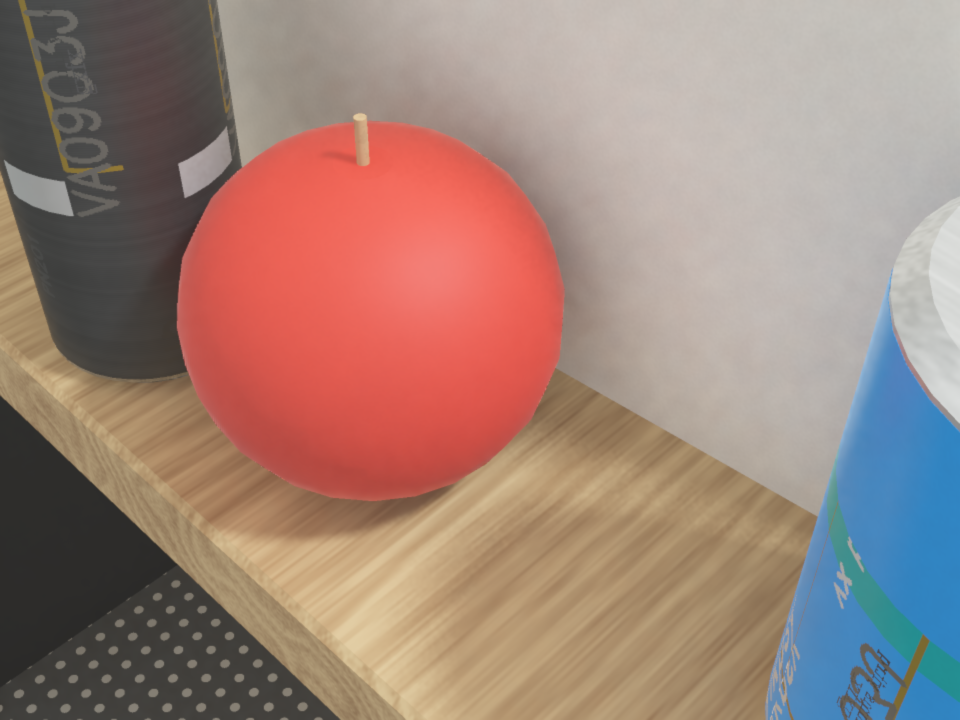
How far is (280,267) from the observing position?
22.9 cm

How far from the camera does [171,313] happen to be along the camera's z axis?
0.940 feet

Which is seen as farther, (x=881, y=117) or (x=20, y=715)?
(x=20, y=715)

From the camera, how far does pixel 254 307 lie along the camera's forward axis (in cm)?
23.0

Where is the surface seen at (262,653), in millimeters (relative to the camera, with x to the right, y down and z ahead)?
(-168, 227, 956)

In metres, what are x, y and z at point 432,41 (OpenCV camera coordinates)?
(-0.011, -0.071, 0.275)

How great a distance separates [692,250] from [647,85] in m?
0.036

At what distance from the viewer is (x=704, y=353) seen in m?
0.271

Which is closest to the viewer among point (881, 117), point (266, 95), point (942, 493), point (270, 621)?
point (942, 493)

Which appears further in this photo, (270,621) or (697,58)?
(270,621)

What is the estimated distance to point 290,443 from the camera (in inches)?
9.41

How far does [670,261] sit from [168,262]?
0.111 m

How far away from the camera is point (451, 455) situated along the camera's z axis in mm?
244

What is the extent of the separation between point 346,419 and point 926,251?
11.0cm

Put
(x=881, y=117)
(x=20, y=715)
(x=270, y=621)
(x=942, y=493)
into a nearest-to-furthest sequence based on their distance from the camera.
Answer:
(x=942, y=493) → (x=881, y=117) → (x=270, y=621) → (x=20, y=715)

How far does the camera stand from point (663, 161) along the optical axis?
0.817ft

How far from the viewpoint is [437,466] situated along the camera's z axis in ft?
0.806

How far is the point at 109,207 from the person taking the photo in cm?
26.3

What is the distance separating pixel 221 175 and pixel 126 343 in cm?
4.7

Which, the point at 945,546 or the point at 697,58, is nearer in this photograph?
the point at 945,546

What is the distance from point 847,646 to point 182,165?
166 mm

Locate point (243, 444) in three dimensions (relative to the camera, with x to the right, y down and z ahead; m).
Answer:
(-0.048, 0.017, 0.250)

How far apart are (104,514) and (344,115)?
68.3cm
